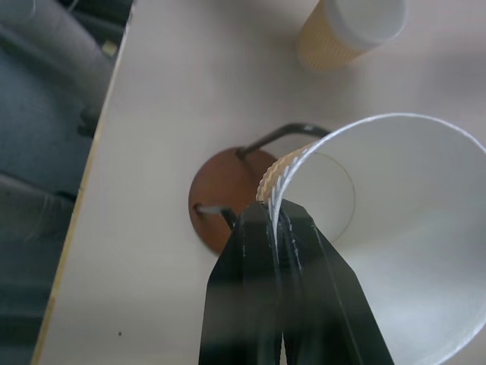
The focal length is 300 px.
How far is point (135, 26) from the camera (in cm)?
27.2
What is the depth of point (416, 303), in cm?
10.3
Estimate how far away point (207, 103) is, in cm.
28.4
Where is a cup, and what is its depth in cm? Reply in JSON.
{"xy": [342, 30], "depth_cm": 25.4}
